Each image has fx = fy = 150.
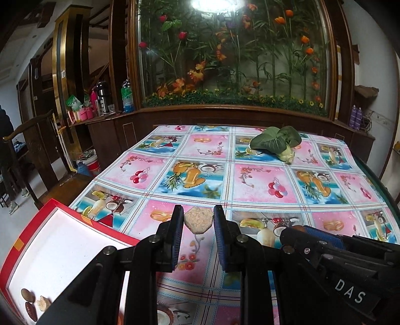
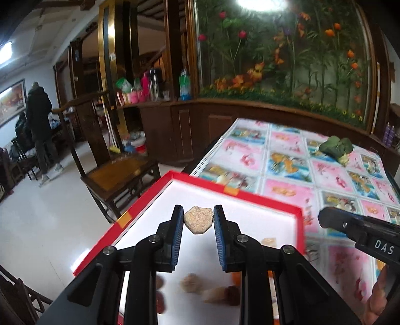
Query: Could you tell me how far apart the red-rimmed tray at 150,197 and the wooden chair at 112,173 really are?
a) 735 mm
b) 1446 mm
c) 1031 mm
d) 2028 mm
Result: a
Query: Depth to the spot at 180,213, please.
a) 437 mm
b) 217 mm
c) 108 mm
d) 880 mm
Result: c
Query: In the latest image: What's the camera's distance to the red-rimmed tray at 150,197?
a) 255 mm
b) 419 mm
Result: a
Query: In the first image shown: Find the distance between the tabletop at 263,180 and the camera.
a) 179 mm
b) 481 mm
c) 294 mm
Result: c
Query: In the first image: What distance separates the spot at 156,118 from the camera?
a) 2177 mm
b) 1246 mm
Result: b
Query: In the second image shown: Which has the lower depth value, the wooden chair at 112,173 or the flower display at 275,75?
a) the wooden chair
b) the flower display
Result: a
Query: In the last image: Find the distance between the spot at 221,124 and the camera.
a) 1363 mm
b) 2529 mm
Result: a
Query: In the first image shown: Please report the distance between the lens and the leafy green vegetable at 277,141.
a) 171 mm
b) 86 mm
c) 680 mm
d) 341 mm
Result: d
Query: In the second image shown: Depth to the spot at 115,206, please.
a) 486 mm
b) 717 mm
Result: b
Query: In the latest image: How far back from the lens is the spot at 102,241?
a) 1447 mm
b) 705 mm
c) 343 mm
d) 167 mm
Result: d
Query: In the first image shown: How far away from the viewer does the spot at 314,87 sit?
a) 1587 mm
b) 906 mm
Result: b
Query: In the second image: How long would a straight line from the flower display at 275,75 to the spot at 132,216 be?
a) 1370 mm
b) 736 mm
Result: a
